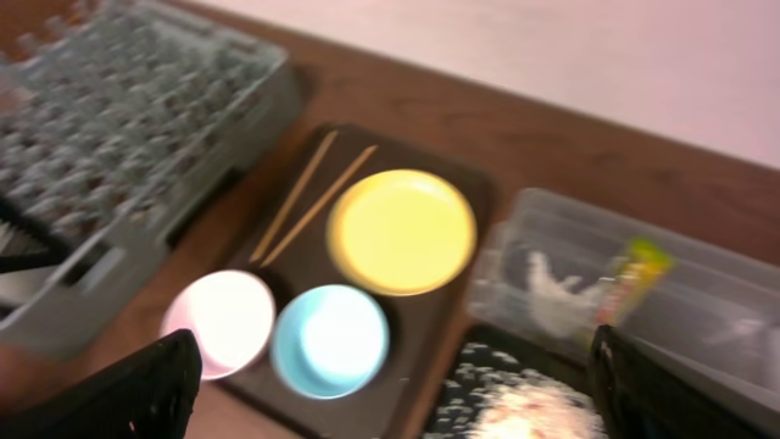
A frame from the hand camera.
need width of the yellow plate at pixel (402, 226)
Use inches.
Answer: 7.5
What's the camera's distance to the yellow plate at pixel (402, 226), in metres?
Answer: 0.539
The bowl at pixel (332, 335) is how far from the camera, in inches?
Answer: 18.4
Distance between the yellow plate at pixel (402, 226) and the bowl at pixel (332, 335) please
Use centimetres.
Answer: 17.0
